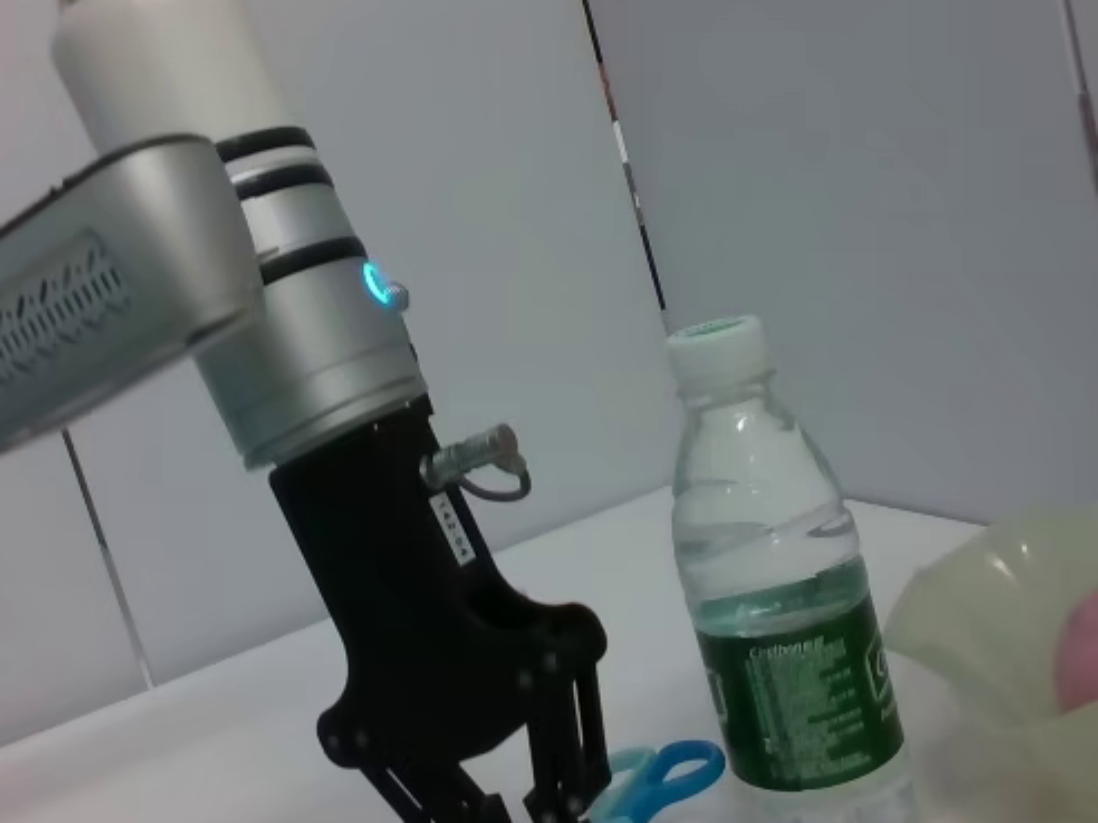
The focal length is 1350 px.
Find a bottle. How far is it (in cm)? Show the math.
Location: (766, 534)
Edge pixels: (691, 613), (864, 570)
Apparent size = sqrt((864 - 691)^2 + (613 - 570)^2) = 178 px
Actual size: about 5.7 cm
Depth = focal length * actual size / apparent size = 1350 * 5.7 / 178 = 43.2 cm
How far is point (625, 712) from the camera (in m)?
0.599
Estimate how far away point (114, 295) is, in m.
0.318
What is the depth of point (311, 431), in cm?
35.7
